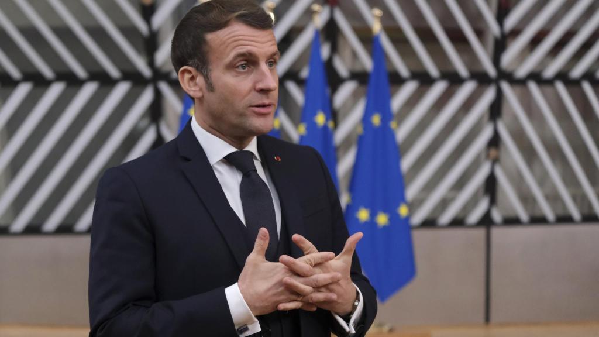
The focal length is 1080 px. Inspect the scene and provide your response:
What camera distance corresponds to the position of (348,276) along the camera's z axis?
2.22 m

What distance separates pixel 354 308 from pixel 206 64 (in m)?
0.60

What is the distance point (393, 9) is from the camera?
7.53m

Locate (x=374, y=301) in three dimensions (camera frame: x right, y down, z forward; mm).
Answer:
(167, 296, 2424)

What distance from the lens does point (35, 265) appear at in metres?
7.39

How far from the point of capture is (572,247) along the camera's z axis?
311 inches

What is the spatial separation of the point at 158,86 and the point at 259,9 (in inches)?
200

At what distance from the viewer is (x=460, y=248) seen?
7746 mm

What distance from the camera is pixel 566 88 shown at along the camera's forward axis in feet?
25.5

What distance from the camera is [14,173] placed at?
24.1 feet

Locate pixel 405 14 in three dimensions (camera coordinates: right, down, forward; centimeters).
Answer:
(74, -107, 757)

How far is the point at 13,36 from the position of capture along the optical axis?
721 cm

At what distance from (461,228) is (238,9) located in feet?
18.7

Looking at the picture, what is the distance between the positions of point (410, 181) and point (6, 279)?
9.50 ft

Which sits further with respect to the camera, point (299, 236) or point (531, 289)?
point (531, 289)

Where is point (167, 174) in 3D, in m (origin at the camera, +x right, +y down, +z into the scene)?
(-0.27, 0.01, 2.19)

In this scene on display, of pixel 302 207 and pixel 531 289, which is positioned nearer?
pixel 302 207

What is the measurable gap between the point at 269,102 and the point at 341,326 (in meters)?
0.49

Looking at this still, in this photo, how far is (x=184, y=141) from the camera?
2.31 m

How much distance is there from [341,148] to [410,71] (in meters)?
0.73

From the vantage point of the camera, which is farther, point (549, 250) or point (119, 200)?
point (549, 250)
